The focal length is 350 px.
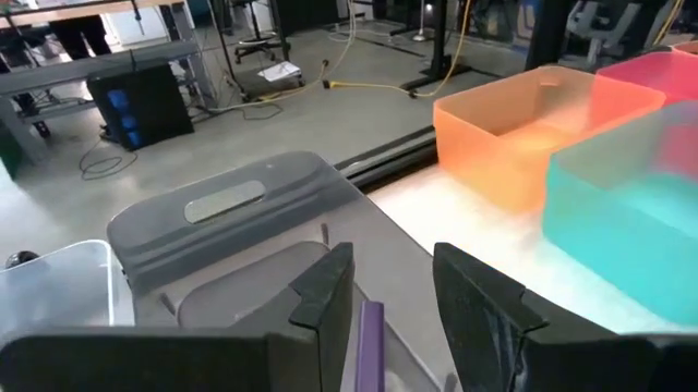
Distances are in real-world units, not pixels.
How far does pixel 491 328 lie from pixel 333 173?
0.176 m

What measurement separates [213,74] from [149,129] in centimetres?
127.1

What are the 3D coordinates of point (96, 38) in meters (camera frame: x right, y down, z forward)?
(-1.708, -1.080, 2.335)

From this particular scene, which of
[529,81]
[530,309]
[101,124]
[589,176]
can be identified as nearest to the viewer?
[530,309]

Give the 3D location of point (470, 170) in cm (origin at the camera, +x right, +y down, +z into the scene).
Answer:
(11.1, -2.8, 33.1)

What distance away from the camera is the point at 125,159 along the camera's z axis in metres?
2.319

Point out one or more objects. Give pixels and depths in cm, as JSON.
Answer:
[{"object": "thin purple block", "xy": [371, 337], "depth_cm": 19.5}]

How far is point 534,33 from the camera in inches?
65.90

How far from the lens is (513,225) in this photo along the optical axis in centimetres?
30.0

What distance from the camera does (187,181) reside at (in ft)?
6.652

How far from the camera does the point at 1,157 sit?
2.230 m

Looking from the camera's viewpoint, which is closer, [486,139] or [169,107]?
[486,139]

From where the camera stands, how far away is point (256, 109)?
280.3 cm

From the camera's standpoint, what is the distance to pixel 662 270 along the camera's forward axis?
20.8cm

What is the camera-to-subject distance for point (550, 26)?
1.599 m

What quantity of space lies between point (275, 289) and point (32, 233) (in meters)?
2.164

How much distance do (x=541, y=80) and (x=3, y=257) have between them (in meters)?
2.253

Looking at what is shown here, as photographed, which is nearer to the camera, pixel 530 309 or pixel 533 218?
pixel 530 309
